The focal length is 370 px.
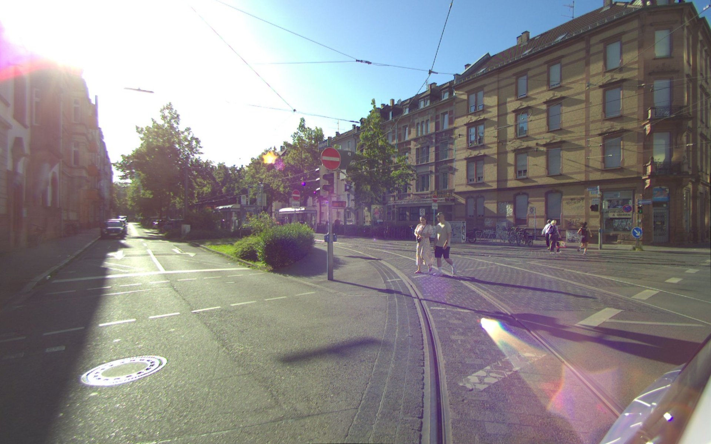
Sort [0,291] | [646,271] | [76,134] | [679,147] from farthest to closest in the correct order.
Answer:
[76,134]
[679,147]
[646,271]
[0,291]

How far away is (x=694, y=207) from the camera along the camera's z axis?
90.7 feet

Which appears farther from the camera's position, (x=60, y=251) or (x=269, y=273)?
(x=60, y=251)

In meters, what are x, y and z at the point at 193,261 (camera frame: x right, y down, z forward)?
(-5.59, 1.50, 13.11)

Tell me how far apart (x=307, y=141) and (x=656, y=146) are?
35132 millimetres

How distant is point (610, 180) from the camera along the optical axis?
2851cm

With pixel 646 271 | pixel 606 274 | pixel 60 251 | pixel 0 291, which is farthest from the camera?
pixel 60 251

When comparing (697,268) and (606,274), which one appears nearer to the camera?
(606,274)

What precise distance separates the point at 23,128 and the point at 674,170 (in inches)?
1589

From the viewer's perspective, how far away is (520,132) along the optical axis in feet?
116

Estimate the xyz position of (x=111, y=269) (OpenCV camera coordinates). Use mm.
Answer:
(-7056, 1471, 10829)

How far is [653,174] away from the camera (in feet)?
84.6

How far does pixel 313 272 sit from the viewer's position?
401 inches

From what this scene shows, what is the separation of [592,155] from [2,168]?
3712 centimetres

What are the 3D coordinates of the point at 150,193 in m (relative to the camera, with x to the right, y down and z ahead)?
(-33.80, -3.92, 62.05)

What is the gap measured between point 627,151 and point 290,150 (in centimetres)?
3567

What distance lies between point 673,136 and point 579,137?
234 inches

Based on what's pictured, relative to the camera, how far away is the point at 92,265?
39.2 feet

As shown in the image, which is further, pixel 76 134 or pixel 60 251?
pixel 76 134

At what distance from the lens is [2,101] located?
15.5 metres

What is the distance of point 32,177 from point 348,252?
18280 mm

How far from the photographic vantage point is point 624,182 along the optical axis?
27744 mm

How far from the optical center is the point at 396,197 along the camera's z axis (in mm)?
51190
